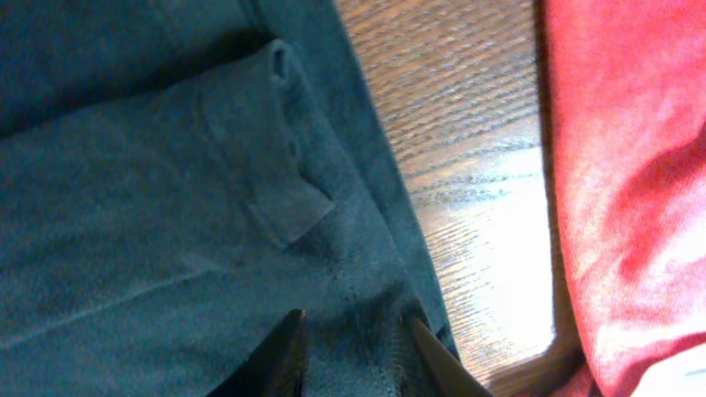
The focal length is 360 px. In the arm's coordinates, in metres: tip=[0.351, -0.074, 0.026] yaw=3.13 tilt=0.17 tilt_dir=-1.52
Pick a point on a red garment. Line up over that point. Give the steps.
Red garment: at (629, 43)
Spot straight below the gripper: (350, 277)
Error right in the image: about 0.078 m
Error up in the image: about 0.075 m
Image right, in the arm's axes = (cos(yaw), sin(yaw)) = (cos(3.13), sin(3.13)) = (-1.000, 0.012)
Image up, in the arm's axes = (-sin(yaw), cos(yaw)) = (-0.012, -1.000)
Move = error right * image right + error up * image up = 0.078 * (-1.000, 0.012) + 0.075 * (-0.012, -1.000) = (-0.079, -0.074) m
Target = tip + move = (0.351, -0.074) + (-0.079, -0.074) = (0.272, -0.148) m
Distance to move = sqrt((-0.079)^2 + (-0.074)^2) = 0.108 m
Lined up to begin with (within 0.02 m)? 0.108 >= 0.02, so no
